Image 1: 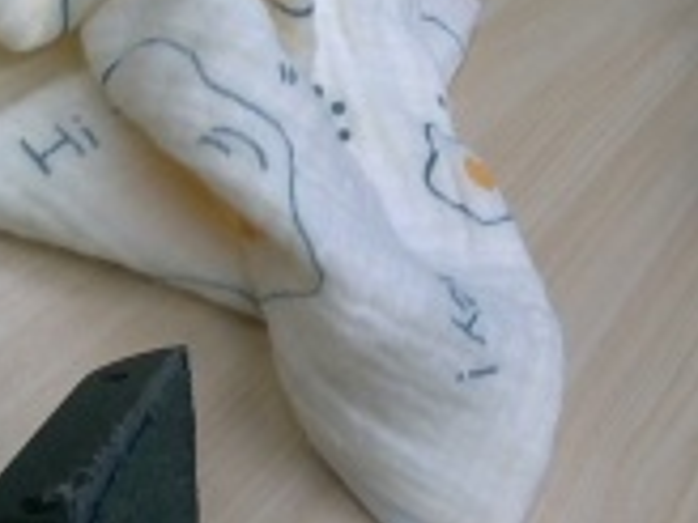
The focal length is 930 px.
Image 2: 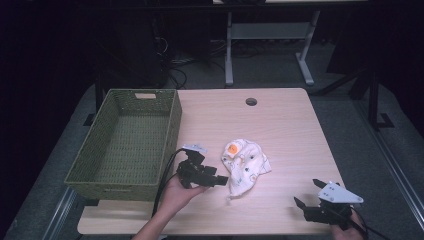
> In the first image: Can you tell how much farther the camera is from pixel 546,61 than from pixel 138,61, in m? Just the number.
0.124
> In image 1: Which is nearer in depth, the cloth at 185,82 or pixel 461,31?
cloth at 185,82
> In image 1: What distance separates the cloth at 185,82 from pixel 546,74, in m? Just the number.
0.155
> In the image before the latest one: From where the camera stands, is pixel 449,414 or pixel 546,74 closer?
pixel 449,414
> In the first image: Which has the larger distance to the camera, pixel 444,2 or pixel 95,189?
pixel 444,2
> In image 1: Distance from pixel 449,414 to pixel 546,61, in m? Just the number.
0.152
